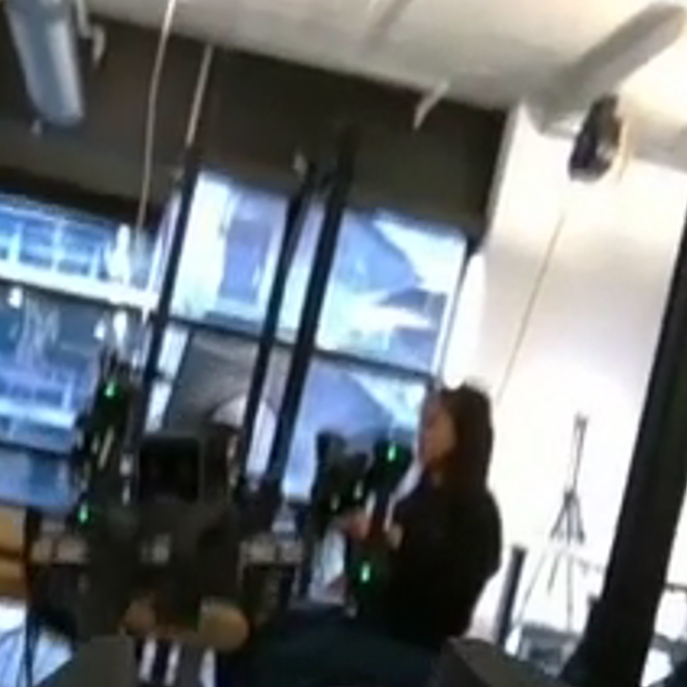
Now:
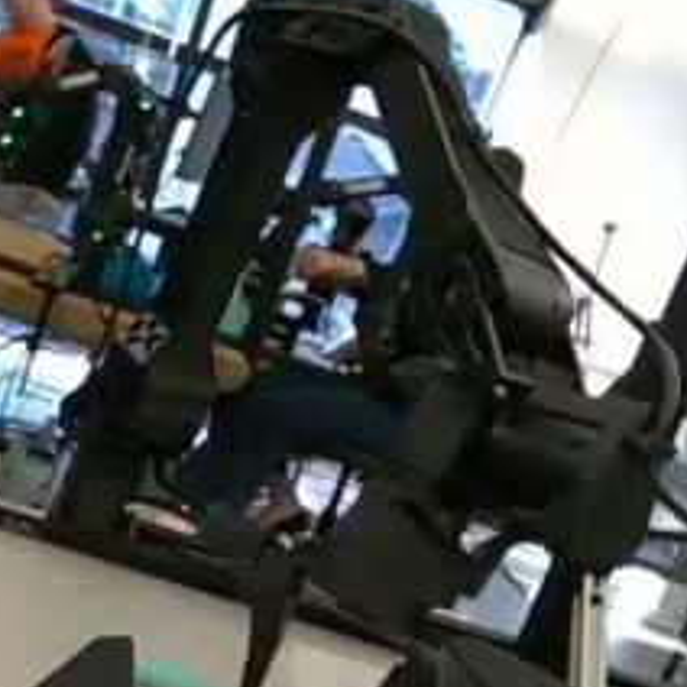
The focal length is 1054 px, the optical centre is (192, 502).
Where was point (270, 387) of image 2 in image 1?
[271, 641]
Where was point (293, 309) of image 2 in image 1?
[285, 554]
